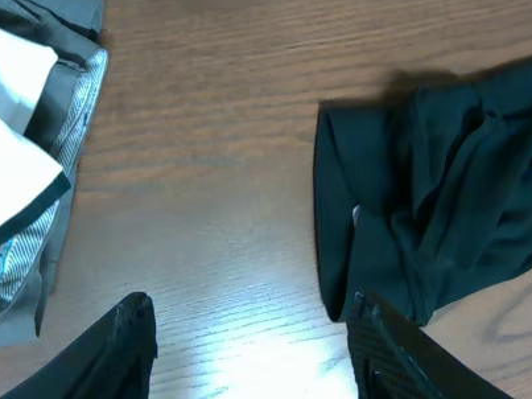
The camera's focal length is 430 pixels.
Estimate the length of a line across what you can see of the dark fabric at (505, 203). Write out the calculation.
True size ≈ 18.7 cm
Edges: (476, 84), (522, 271)
Size in pixels = sqrt((522 - 476)^2 + (271 - 84)^2) = 193 px
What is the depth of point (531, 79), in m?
0.423
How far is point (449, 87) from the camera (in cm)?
38.7
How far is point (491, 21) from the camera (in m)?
0.426
